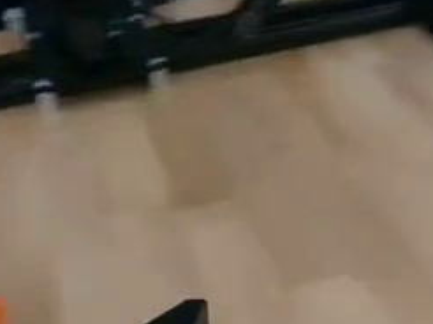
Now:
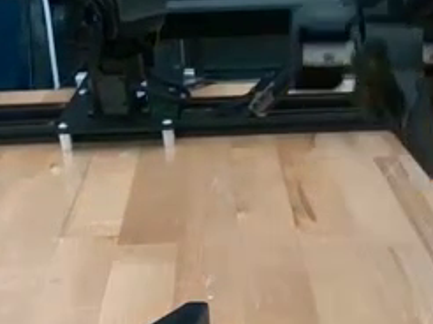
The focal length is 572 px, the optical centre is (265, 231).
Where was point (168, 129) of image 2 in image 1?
[158, 69]
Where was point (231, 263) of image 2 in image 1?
[302, 208]
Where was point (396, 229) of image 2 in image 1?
[431, 143]
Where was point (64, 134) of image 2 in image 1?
[46, 93]
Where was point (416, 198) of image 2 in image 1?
[428, 102]
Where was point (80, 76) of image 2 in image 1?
[13, 13]
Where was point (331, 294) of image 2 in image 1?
[411, 221]
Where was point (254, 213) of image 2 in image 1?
[293, 150]
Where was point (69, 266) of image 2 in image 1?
[144, 245]
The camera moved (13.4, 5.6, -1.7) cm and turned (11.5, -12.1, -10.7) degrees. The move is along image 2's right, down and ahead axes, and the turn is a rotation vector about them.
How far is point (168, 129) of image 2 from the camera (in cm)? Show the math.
Same point in image 1: (158, 69)
Lens distortion: small
Without the rotation = (158, 69) rotated by (-11.5, 12.1, 10.7) degrees = (301, 184)
Parallax in x = 301 - 168 = 133 px
Pixels from centre = 301 - 265 = 36 px
Depth = (focal length * move right - pixels from centre * move ahead) / parallax = (572 * 13.4 - 36 * (-1.7)) / 133 = (7664.8 - (-61.2)) / 133 = 7726 / 133 = 58.1 cm
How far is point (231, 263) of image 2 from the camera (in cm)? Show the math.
Same point in image 1: (302, 208)
Lens distortion: small
Without the rotation = (302, 208) rotated by (-11.5, 12.1, 10.7) degrees = (421, 344)
Parallax in x = 421 - 231 = 190 px
Pixels from centre = 421 - 265 = 156 px
Depth = (focal length * move right - pixels from centre * move ahead) / parallax = (572 * 13.4 - 156 * (-1.7)) / 190 = (7664.8 - (-265.2)) / 190 = 7930 / 190 = 41.7 cm
